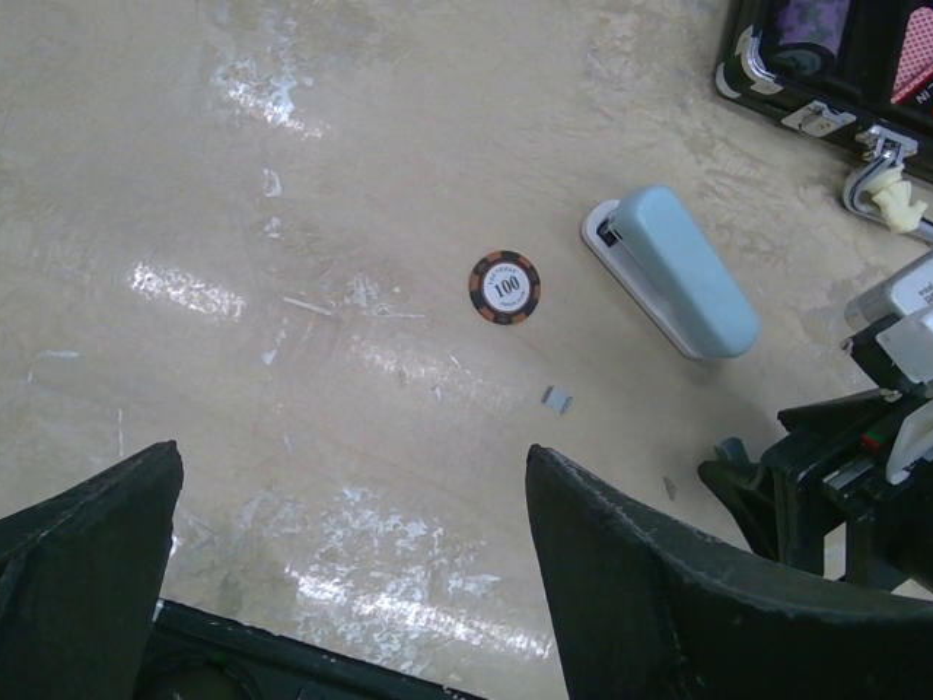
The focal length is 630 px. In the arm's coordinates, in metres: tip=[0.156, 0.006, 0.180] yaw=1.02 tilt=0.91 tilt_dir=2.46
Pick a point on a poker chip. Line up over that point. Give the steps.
Poker chip: at (503, 283)
Where the gripper would land: (312, 421)
Error right in the image ≈ 0.101 m
Error up in the image ≈ 0.074 m
Image right, in the arm's axes = (cos(yaw), sin(yaw)) = (cos(1.02), sin(1.02)) = (0.523, 0.852)
Image up, in the arm's axes = (-sin(yaw), cos(yaw)) = (-0.852, 0.523)
Move = error right × image right + error up × image up = 0.101 × (0.523, 0.852) + 0.074 × (-0.852, 0.523) = (-0.010, 0.125) m
New position = tip + move = (0.156, 0.006) + (-0.010, 0.125) = (0.146, 0.131) m
Distance to move = √((-0.010)² + 0.125²) = 0.125 m
Lined up already (within 0.02 m)? 0.125 ≥ 0.02, so no
